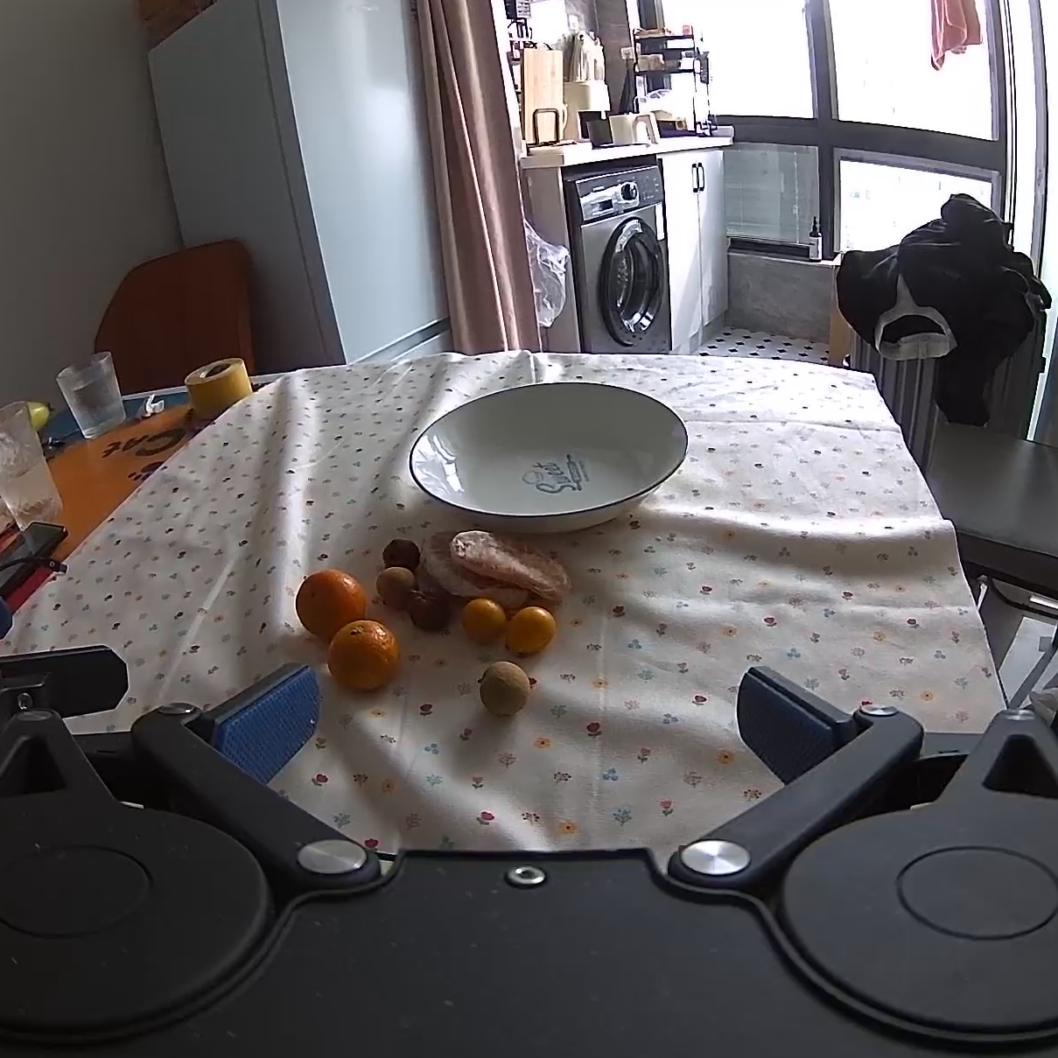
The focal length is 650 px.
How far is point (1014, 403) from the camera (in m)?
1.067
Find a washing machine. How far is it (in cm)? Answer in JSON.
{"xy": [616, 209], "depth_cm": 188.2}
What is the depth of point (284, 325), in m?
1.273
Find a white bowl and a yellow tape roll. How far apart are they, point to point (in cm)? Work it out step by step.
White bowl: pixel (562, 454), depth ≈ 52.9 cm
Yellow tape roll: pixel (212, 387), depth ≈ 70.8 cm
Difference in the image plane ≈ 41.8 cm
Depth difference = 70.8 - 52.9 = 17.9 cm
Distance = √(difference in the image plane² + depth difference²) = √(41.8² + 17.9²) = 45.5 cm
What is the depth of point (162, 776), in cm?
7.2
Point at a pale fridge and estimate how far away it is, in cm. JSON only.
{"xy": [290, 91], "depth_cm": 95.3}
